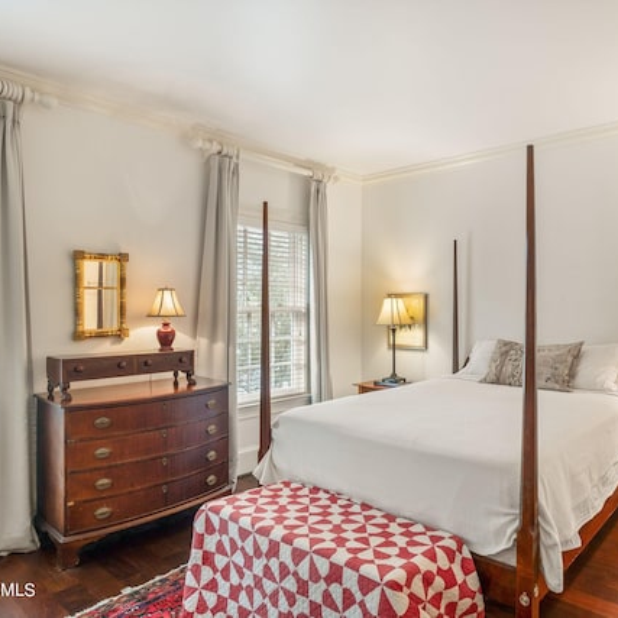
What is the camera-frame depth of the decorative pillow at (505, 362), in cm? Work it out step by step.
Opposite edges: (502, 339), (502, 385)
True span across the view ≈ 31.3 cm
Apparent span = 385 - 339 = 46 px
Focal length ≈ 520 px
Depth = focal length × true span / apparent span = 520 × 31.3 / 46 = 353.8 cm
